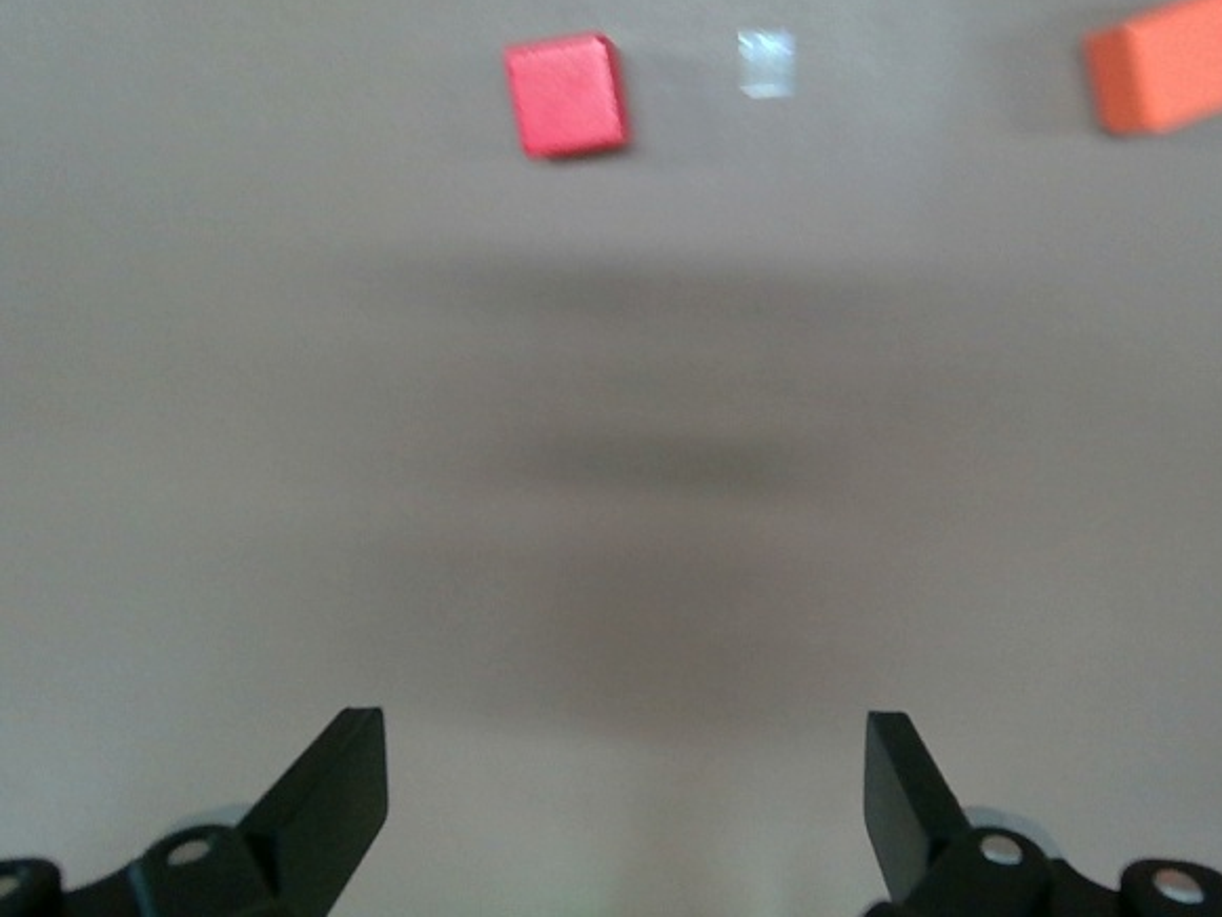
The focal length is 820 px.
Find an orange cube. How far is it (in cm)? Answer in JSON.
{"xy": [1174, 66], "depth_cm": 37.1}
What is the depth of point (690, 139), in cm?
43.2
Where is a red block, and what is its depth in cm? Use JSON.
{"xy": [568, 76], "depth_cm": 38.4}
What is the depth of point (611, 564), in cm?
51.9
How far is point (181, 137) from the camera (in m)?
0.438
